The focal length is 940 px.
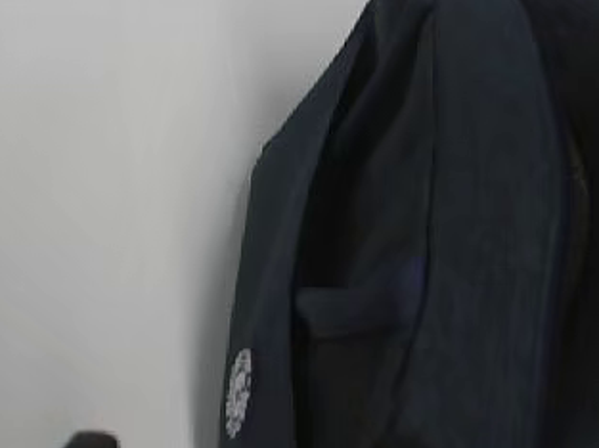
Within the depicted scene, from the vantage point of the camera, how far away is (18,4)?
1.694ft

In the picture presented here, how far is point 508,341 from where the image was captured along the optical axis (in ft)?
0.84

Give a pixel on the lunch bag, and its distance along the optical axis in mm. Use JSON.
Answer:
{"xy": [456, 276], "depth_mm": 251}

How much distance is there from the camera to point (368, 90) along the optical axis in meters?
0.33

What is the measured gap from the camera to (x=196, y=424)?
412mm

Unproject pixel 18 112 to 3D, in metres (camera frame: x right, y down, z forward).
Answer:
(-0.146, -0.058, 0.480)

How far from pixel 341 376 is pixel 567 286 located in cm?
6.8

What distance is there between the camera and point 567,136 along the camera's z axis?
0.29 meters

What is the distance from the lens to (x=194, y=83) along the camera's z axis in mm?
509

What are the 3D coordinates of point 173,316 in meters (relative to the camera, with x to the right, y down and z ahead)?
(-0.059, 0.043, 0.436)

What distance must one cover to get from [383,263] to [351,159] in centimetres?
7.9

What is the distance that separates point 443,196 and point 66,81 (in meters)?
0.30

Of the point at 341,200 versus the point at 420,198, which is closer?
the point at 420,198

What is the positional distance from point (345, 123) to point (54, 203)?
0.599 feet

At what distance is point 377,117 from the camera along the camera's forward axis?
1.049 feet

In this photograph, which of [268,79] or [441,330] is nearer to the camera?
[441,330]

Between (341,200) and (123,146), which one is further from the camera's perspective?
(123,146)

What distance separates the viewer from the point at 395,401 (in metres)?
0.25
